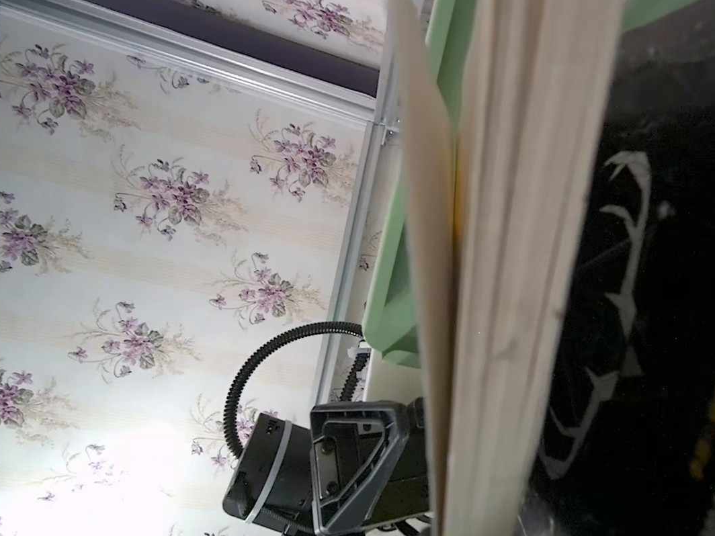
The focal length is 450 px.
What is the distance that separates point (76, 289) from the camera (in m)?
0.828

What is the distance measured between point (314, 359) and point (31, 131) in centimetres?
52.8

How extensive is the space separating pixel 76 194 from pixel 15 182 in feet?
0.255

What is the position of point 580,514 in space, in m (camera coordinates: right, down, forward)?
(0.055, 0.057, 0.101)

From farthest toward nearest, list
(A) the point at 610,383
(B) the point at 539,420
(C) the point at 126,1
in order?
(C) the point at 126,1 → (A) the point at 610,383 → (B) the point at 539,420

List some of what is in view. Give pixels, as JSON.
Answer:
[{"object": "green shelf panel", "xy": [453, 31]}]

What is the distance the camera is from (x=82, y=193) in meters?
0.824

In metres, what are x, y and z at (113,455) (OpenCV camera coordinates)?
(-0.378, 0.288, 0.832)

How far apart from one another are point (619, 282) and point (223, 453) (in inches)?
33.12

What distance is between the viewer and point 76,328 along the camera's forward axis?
82.9 centimetres

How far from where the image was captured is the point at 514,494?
0.060 meters

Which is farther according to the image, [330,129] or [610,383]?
[330,129]

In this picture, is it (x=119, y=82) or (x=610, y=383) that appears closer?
(x=610, y=383)

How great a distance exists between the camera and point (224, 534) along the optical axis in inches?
32.90

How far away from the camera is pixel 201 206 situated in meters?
0.826

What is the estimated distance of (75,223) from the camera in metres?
0.826

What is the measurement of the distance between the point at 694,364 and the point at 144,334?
0.860 m

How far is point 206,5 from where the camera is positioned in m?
0.790
